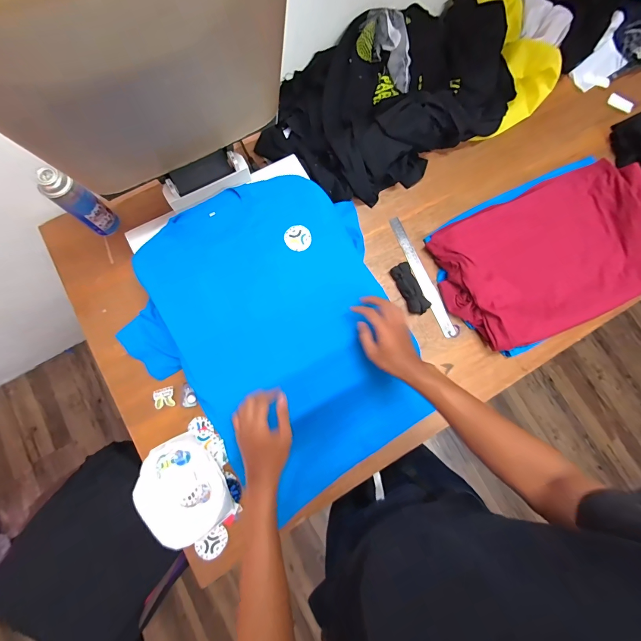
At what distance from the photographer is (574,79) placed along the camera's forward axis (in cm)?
89.9

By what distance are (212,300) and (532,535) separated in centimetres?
64.7

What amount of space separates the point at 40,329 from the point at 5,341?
4.91 inches

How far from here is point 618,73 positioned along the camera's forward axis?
0.879 meters

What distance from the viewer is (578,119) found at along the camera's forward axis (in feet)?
2.891

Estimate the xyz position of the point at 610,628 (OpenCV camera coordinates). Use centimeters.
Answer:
(23.2, 24.7, 25.1)

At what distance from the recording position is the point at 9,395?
4.703 feet

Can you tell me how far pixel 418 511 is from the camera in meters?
0.476

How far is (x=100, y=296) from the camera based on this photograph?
72.9cm

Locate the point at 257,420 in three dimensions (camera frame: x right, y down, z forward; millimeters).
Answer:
(-101, 160, 503)

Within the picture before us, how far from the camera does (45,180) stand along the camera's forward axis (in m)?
0.602

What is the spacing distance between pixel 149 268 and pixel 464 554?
0.690 meters

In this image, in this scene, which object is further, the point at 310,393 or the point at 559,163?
the point at 559,163

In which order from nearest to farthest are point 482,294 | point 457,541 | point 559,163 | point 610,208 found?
point 457,541 → point 482,294 → point 610,208 → point 559,163

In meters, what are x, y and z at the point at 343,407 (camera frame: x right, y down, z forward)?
(0.054, 0.204, 0.730)

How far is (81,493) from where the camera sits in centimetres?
90.6

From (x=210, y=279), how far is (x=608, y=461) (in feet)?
6.428

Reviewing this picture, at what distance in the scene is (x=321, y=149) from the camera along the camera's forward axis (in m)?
0.762

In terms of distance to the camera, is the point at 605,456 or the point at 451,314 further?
the point at 605,456

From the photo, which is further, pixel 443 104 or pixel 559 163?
pixel 559 163

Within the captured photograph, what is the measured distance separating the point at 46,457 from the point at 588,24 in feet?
8.132

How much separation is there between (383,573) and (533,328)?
0.608 meters

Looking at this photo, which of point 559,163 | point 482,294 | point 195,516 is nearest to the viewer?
point 195,516
